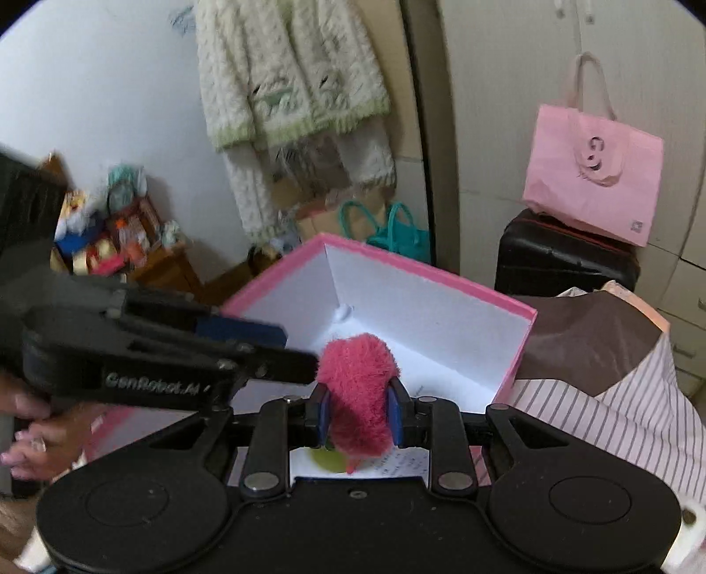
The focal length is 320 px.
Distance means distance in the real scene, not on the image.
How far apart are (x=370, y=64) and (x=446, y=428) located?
3.487 feet

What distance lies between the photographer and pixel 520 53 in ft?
1.748

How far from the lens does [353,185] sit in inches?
46.02

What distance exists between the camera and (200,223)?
1.357 meters

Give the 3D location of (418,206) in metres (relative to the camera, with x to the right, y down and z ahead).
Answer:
(0.231, -0.410, 1.206)

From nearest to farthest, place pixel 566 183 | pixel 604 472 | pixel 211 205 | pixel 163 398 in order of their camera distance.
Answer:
pixel 604 472 < pixel 163 398 < pixel 566 183 < pixel 211 205

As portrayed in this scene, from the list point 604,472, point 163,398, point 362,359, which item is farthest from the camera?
point 362,359

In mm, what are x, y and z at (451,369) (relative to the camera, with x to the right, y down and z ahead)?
(88, 53, 300)

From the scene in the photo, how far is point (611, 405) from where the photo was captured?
269 mm

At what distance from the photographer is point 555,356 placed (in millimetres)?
310

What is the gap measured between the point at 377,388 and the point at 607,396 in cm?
31.0

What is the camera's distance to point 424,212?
1.203m

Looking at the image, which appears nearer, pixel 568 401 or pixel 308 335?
pixel 568 401

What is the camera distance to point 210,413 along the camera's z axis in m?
0.087

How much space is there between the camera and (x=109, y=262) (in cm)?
92.2

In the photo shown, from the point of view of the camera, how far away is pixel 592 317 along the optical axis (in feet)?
1.116

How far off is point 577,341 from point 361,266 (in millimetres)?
268

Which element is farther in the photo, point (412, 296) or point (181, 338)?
point (412, 296)

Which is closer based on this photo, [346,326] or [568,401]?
[568,401]

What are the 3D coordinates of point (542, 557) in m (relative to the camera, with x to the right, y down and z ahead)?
(0.027, 0.036, 0.032)

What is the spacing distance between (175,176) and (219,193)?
23.9cm

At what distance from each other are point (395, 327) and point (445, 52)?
2.913ft

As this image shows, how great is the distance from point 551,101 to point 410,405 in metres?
0.840
